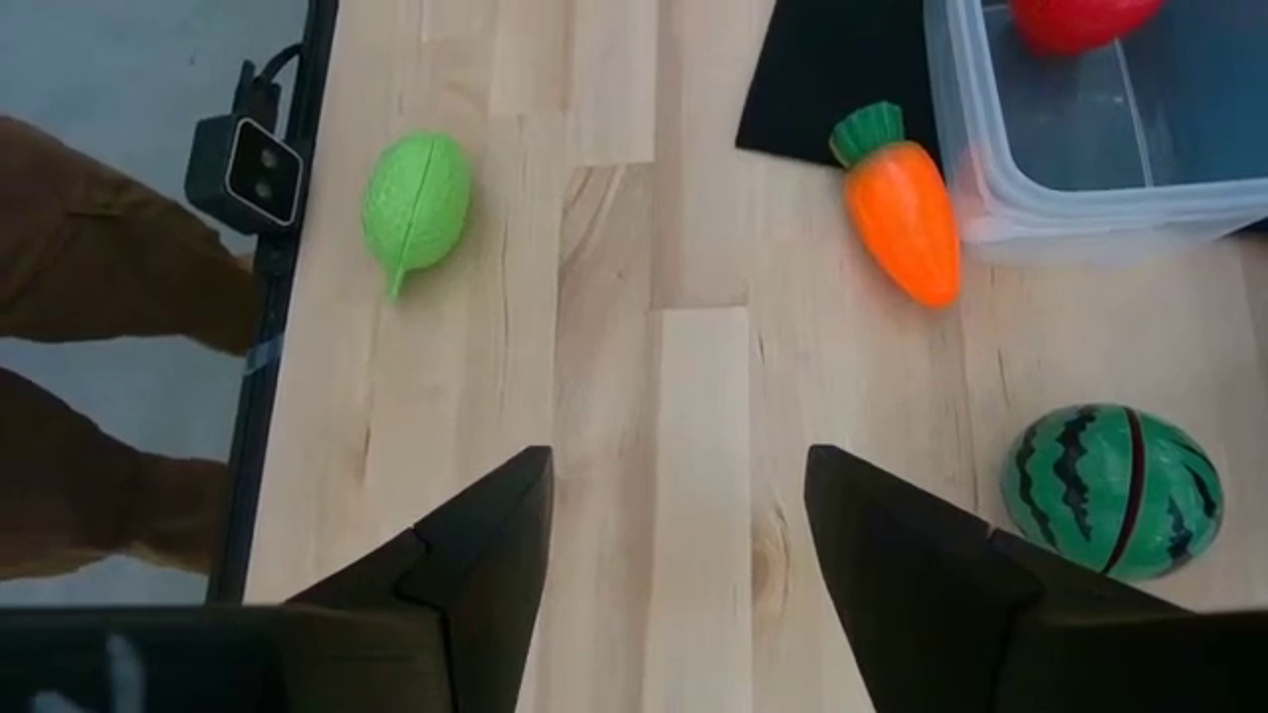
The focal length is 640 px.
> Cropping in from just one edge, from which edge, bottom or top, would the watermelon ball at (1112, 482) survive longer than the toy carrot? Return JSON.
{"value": "top"}
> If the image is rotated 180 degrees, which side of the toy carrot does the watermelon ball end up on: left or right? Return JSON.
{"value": "left"}
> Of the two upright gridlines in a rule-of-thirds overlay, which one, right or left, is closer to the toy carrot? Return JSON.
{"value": "right"}
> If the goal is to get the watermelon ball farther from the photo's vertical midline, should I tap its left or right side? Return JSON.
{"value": "left"}
